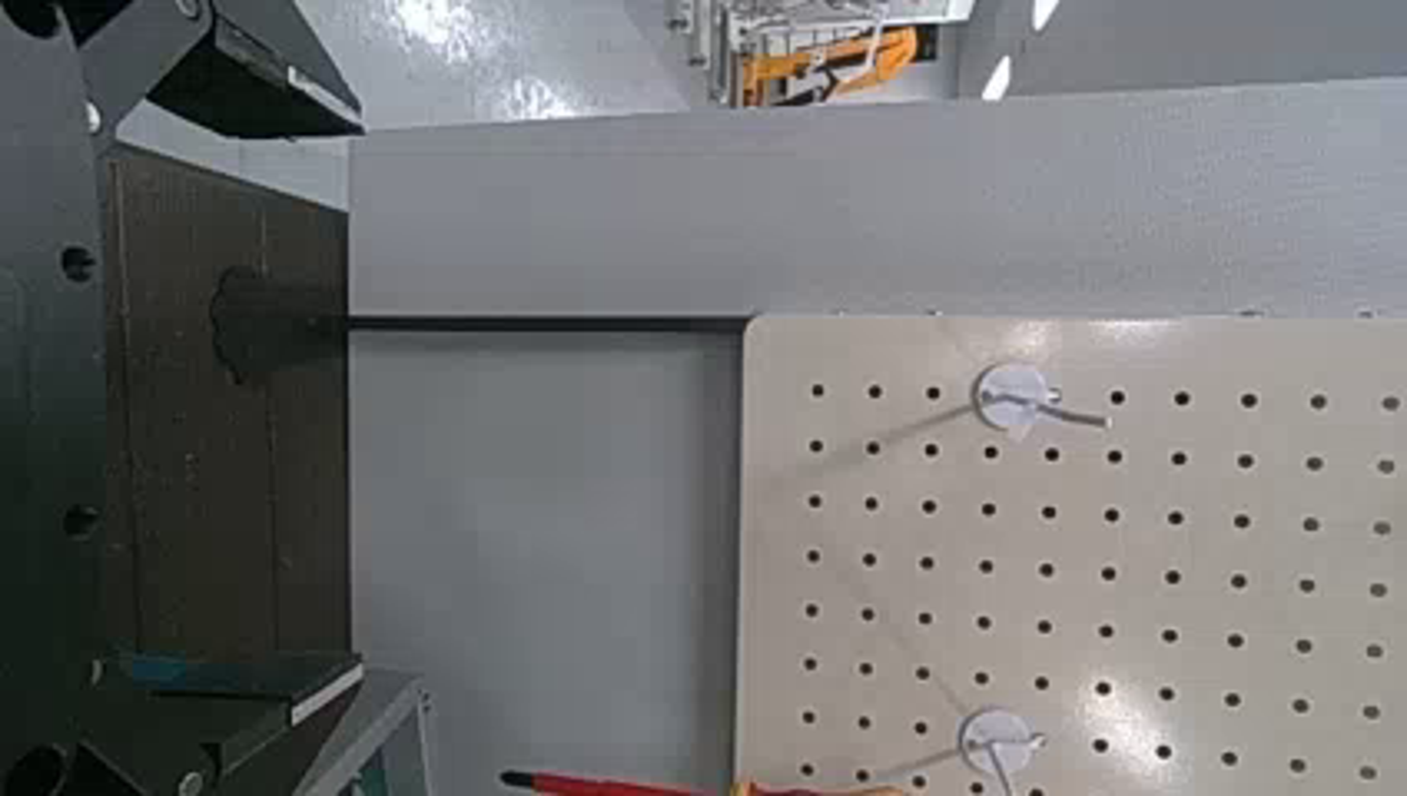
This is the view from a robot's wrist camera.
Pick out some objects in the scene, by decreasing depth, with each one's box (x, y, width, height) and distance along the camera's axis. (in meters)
1. white round hook: [959, 710, 86, 73], 0.361 m
2. white round hook: [976, 365, 76, 69], 0.354 m
3. beige pegboard: [737, 315, 670, 481], 0.345 m

